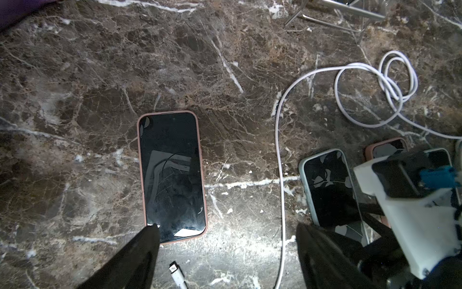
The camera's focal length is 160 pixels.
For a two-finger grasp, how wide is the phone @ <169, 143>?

Roughly 7.3 cm.

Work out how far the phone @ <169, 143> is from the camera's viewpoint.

About 20.3 cm from the camera.

